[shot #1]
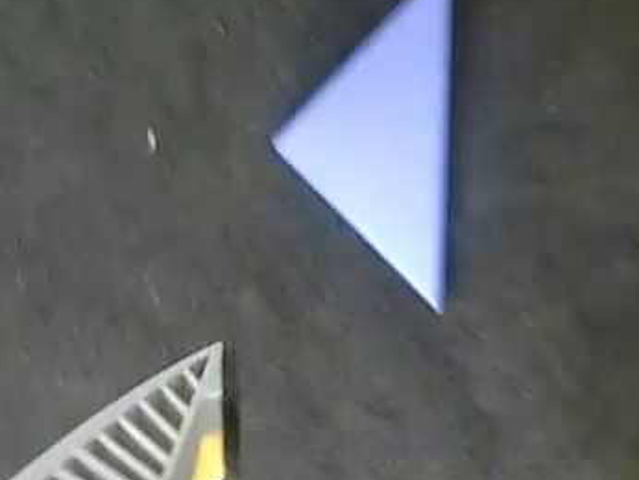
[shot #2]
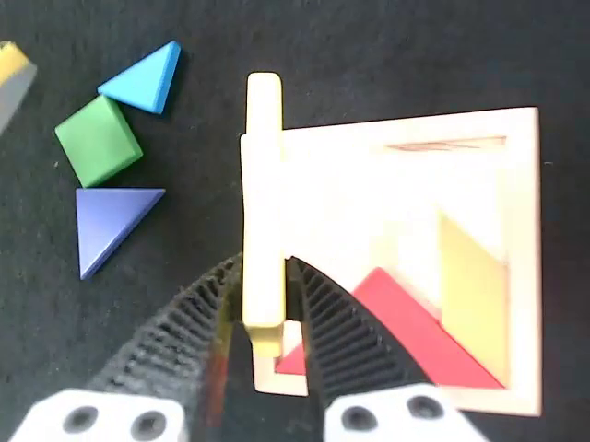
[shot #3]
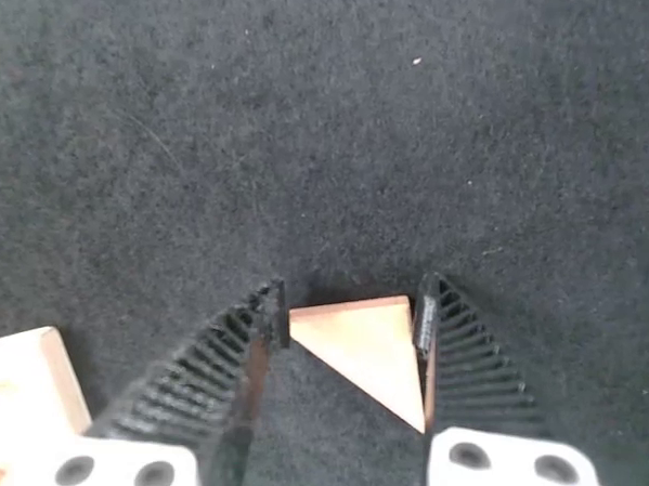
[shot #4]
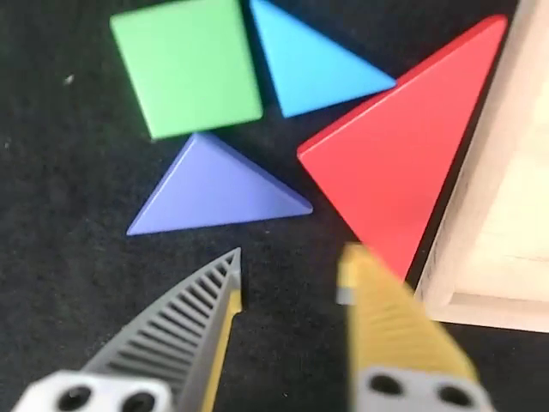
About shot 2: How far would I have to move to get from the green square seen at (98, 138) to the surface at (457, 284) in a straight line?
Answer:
I get 7.4 in.
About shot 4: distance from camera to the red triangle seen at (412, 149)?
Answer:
That's 5.0 in.
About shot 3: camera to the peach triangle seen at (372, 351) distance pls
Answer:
Estimated at 5.0 in.
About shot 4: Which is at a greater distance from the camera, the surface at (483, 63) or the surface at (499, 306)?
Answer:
The surface at (499, 306) sits farther back.
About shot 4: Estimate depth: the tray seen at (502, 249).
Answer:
Estimated at 5.9 in.
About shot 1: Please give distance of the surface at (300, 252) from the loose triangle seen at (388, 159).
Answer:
1.1 in
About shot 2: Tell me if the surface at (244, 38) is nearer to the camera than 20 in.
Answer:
yes
